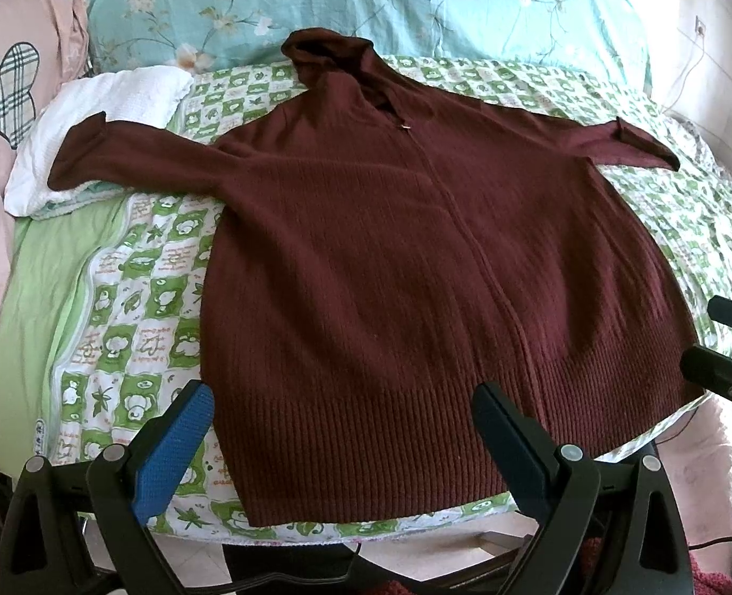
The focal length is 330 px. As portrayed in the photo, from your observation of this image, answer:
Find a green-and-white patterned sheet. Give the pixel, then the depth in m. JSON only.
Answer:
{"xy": [147, 306], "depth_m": 0.239}

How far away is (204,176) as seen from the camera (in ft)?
1.057

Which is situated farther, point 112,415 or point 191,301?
point 191,301

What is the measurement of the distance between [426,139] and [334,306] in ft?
0.877

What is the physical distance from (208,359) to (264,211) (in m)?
0.146

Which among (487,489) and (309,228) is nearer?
(487,489)

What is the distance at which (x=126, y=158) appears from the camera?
319mm

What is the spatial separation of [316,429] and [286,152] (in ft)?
1.009

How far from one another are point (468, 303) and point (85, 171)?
0.501 metres

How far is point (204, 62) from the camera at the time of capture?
1.538 ft

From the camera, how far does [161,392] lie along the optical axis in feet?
0.645

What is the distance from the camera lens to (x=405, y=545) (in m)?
0.667

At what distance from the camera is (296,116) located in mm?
396

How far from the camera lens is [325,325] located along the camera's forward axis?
22.9 cm

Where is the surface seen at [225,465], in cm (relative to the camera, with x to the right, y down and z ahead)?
(-8.7, 10.7, 17.4)

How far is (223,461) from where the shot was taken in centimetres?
17.5

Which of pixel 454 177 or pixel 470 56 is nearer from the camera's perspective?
pixel 454 177

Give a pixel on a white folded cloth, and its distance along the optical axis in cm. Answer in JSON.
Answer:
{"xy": [129, 96], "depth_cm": 37.0}

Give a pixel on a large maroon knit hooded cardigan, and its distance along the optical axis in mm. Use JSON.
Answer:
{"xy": [402, 263], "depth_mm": 258}

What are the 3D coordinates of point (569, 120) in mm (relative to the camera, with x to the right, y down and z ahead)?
(356, -297, 424)
